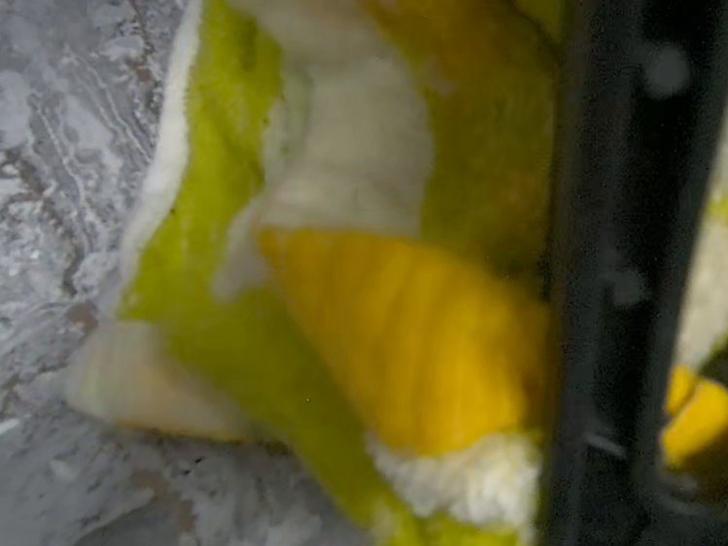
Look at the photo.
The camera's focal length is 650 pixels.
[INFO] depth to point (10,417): 127mm
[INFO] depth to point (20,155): 148mm
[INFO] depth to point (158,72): 149mm
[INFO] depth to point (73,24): 158mm
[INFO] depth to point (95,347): 125mm
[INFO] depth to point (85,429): 123mm
